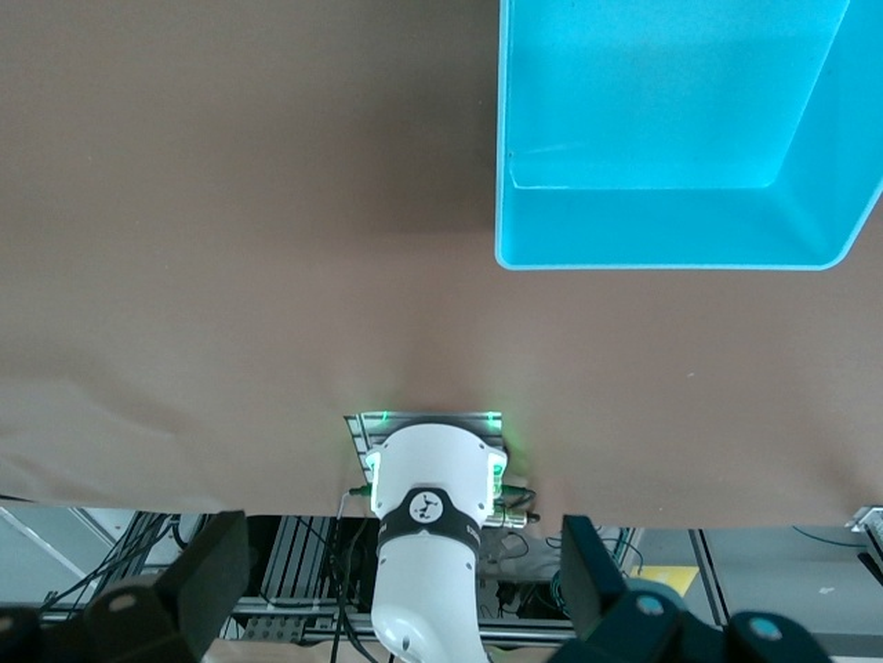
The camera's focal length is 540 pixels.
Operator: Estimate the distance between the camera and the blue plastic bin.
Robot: Approx. 16 inches.
